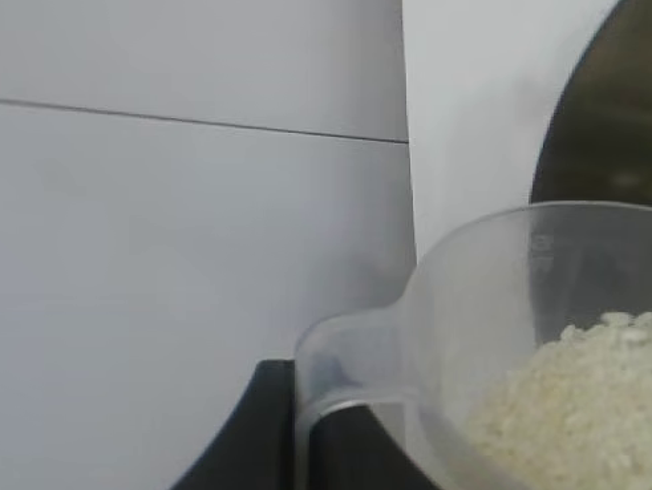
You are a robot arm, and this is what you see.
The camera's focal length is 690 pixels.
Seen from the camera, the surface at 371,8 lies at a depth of 571 mm.
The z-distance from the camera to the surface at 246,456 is 85 mm.
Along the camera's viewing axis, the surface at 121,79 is 476 mm out.
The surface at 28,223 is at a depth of 429 mm.
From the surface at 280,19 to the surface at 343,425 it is 486 mm.
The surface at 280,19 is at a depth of 535 mm.
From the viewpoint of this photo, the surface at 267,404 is 99 mm away.
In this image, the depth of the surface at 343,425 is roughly 94 mm.
